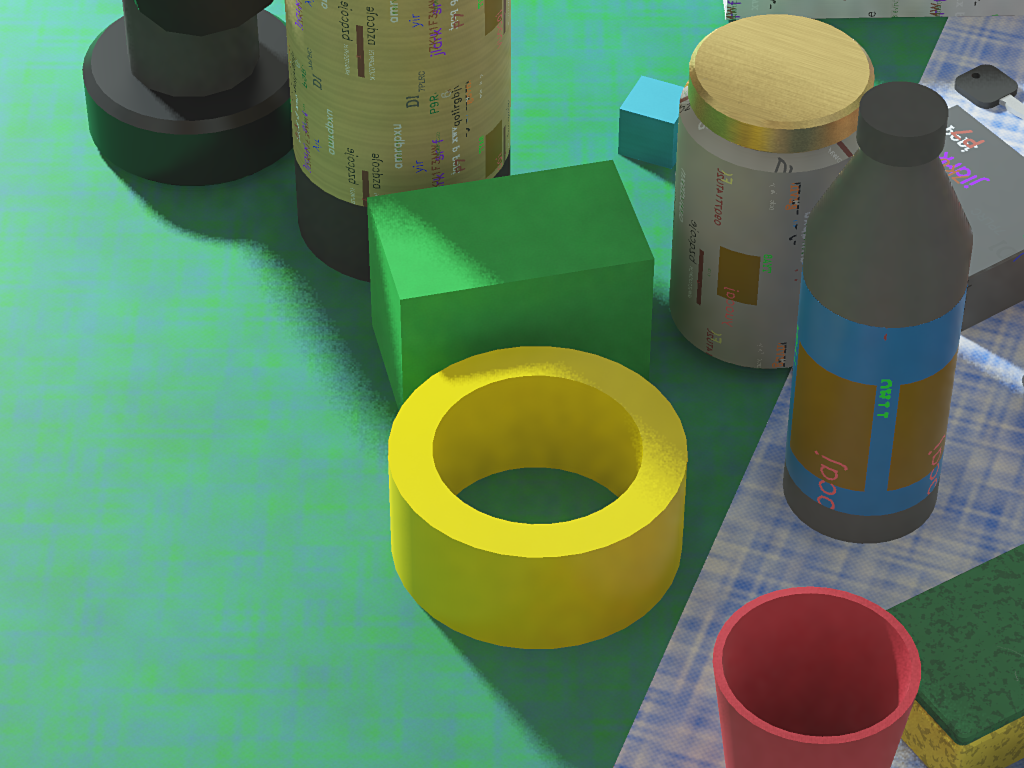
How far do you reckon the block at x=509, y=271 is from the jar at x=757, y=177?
3.9 inches

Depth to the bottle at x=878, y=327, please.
41.6 inches

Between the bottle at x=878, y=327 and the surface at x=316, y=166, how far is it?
10.4 inches

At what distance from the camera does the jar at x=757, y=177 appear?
44.3 inches

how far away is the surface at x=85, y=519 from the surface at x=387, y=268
5.8 inches

